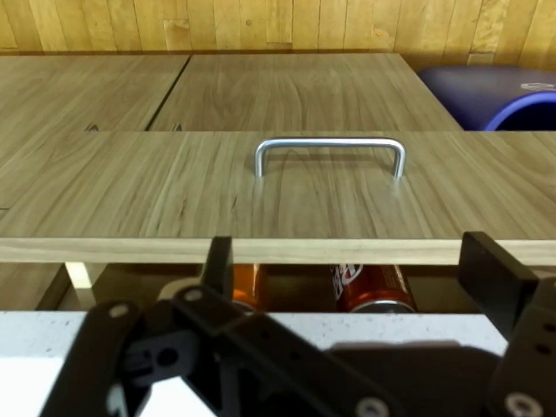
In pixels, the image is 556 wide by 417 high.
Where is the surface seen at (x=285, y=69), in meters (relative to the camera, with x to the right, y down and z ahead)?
(0.013, -0.258, 0.786)

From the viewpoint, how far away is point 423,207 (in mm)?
275

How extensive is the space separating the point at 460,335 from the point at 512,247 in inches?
2.40

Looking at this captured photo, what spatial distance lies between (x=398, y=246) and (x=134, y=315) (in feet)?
0.592

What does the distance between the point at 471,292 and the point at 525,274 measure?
1.09 inches

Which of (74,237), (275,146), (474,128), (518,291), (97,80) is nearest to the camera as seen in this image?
(518,291)

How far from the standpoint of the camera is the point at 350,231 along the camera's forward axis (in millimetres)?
255

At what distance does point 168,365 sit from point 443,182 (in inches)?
9.49

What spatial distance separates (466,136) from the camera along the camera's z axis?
356 mm

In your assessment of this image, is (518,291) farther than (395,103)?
No

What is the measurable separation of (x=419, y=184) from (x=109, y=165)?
22.6 centimetres

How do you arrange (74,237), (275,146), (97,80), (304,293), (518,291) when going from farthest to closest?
(97,80), (304,293), (275,146), (74,237), (518,291)

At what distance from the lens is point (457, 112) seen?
24.70 inches

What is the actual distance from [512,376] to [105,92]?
721mm

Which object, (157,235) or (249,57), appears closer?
(157,235)

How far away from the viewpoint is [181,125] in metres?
0.583

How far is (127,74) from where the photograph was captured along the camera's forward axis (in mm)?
761

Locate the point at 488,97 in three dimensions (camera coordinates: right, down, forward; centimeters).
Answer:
(28.6, -15.1, 58.8)

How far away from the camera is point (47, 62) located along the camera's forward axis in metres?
0.828

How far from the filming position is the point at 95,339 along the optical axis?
97 mm

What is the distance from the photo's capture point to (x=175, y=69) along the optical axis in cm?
78.6

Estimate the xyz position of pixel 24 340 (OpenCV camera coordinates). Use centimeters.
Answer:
(-15.4, 8.0, 25.3)

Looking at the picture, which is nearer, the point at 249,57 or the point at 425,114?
the point at 425,114
